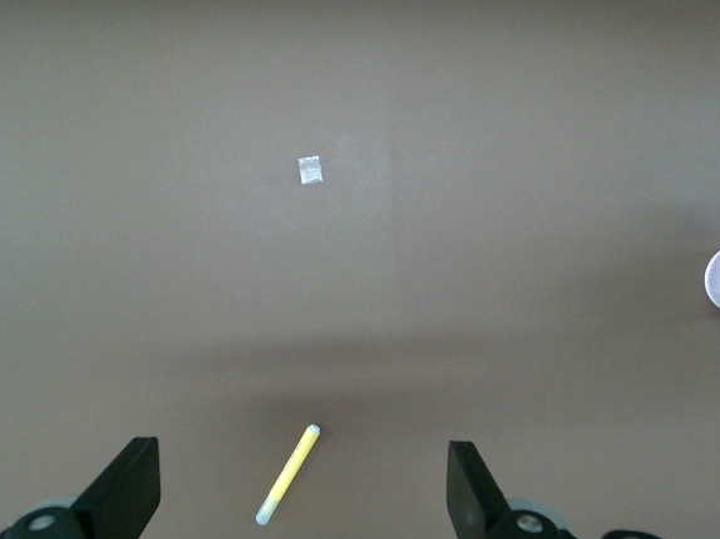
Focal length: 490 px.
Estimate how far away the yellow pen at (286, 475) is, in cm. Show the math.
Actual size ~ 13.8 cm
Edge pixels: (258, 524), (316, 425)
Size in pixels = sqrt((316 - 258)**2 + (524 - 425)**2) = 115 px
Depth = focal length * actual size / size in pixels = 490 * 13.8 / 115 = 58.8 cm
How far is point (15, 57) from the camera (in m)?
0.547
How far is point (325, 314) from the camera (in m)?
0.565
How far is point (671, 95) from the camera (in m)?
0.549
